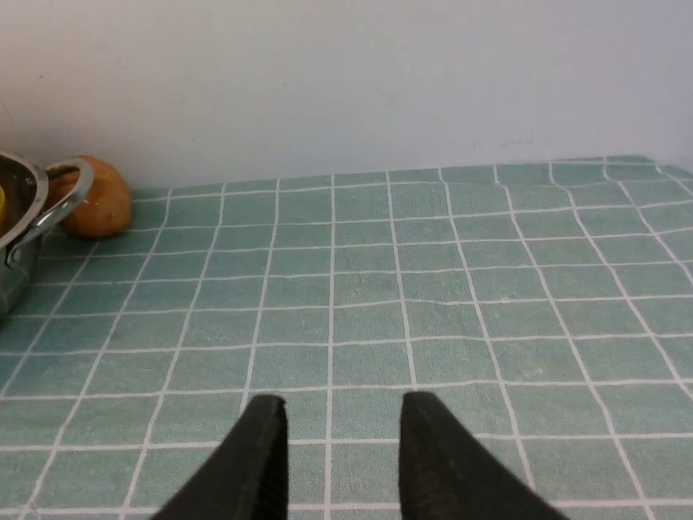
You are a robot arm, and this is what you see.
Question: Quick one: depth of point x=281, y=334?
(A) 38 inches (B) 59 inches (C) 16 inches (D) 25 inches
Answer: C

Question: camera to point x=439, y=394 distance pls
(A) 9 inches (B) 22 inches (C) 14 inches (D) 6 inches
Answer: C

Question: distance from point x=439, y=394 to point x=441, y=300?
(A) 2 inches (B) 4 inches
Answer: B

Question: i need the depth for point x=298, y=238
(A) 14 inches (B) 9 inches (C) 6 inches (D) 20 inches
Answer: D

Question: How far does point x=206, y=251 lie from the point of view of this shot?
(A) 20 inches (B) 35 inches
Answer: A

Question: Which is farther away in this picture, point x=551, y=174 or point x=441, y=300?
(A) point x=551, y=174 (B) point x=441, y=300
Answer: A

Question: At what distance from the camera does point x=507, y=282 appear?
(A) 83 inches (B) 38 inches (C) 8 inches (D) 18 inches
Answer: D

